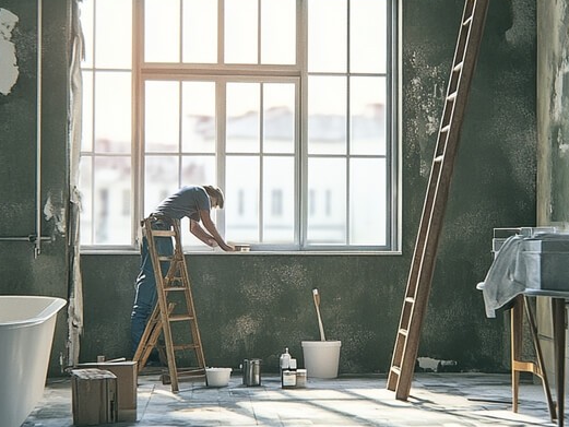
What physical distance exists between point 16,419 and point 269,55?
3.74 meters

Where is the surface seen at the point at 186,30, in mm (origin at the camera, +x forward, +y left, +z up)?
(7606, 755, 1409)

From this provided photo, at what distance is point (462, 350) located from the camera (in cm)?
750

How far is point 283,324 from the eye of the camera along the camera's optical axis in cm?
744

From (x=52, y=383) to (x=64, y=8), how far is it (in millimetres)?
2723

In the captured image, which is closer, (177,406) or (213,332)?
(177,406)

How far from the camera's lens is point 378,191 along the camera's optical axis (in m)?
7.68

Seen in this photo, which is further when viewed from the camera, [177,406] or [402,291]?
[402,291]

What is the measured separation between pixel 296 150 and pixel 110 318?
190 cm

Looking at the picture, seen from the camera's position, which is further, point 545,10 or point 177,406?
point 545,10

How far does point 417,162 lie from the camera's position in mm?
7507

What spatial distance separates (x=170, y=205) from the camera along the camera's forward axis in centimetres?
692

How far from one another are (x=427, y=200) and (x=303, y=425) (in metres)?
2.20

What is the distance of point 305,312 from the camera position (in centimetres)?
746

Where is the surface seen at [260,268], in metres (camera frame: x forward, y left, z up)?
(7.44, 0.18, -0.41)

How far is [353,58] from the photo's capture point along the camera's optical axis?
25.3ft

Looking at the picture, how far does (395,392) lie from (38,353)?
2330 millimetres

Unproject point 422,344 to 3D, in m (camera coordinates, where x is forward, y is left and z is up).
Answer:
(7.50, -1.04, -0.99)

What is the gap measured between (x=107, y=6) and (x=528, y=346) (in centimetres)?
412

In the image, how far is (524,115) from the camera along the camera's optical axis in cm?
752

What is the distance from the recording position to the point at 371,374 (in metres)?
7.46
